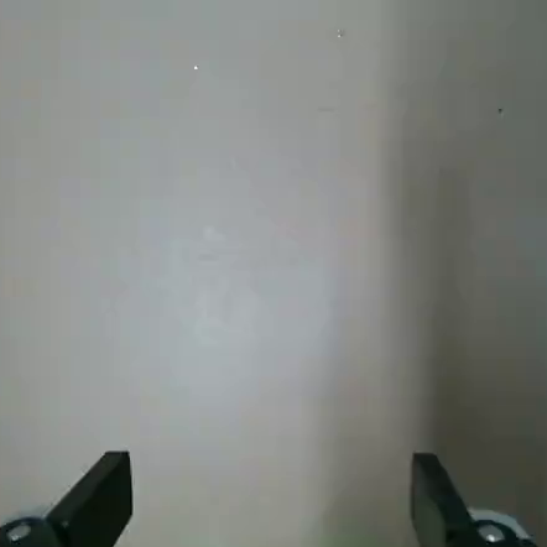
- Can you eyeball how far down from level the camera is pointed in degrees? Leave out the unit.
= 78
